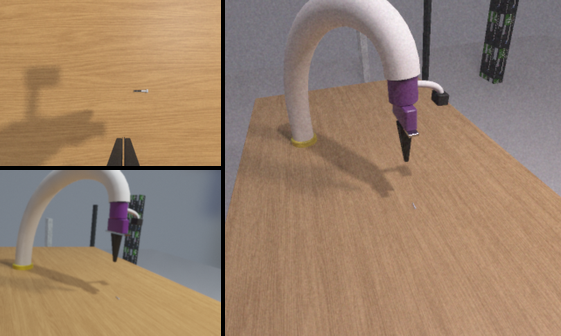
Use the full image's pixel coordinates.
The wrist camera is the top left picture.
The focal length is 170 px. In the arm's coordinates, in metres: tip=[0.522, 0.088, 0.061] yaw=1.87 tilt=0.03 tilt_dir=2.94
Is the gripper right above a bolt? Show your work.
Bolt: at (141, 90)
Where the gripper would land: (122, 97)
Offset right in the picture ~ 0.029 m
Offset up in the picture ~ 0.011 m
Picture right, in the arm's axes = (cos(yaw), sin(yaw)) = (cos(1.87), sin(1.87)) = (-0.295, 0.956)
Picture up, in the arm's axes = (-sin(yaw), cos(yaw)) = (-0.956, -0.295)
Move = offset right * picture right + offset up * picture up = 0.029 * (-0.295, 0.956) + 0.011 * (-0.956, -0.295) = (-0.019, 0.024) m
Target = tip + move = (0.522, 0.088) + (-0.019, 0.024) = (0.503, 0.112) m
Length of the move = sqrt((-0.019)**2 + 0.024**2) = 0.031 m
Lined up (within 0.02 m)? 0.031 >= 0.02, so no
